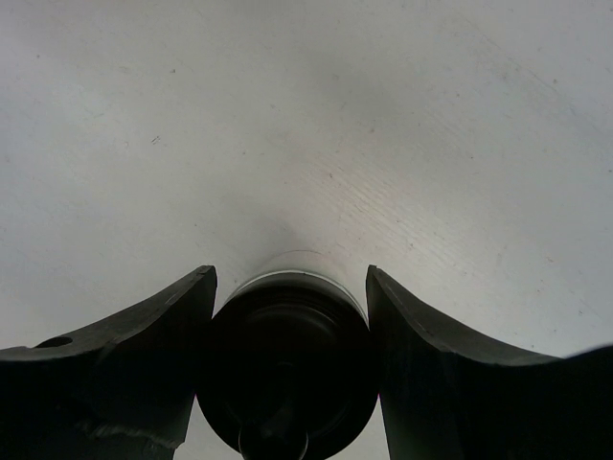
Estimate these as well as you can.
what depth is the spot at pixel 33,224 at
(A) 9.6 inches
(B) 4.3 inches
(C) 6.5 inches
A

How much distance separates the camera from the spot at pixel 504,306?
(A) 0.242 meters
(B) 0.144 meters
A

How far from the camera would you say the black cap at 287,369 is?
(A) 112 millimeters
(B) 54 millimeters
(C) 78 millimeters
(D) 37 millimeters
A

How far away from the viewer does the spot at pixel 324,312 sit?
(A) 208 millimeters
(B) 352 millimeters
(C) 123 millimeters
C

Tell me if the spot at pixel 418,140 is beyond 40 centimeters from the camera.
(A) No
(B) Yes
A

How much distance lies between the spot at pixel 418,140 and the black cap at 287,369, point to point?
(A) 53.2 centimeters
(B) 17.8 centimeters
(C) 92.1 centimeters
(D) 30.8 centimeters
B

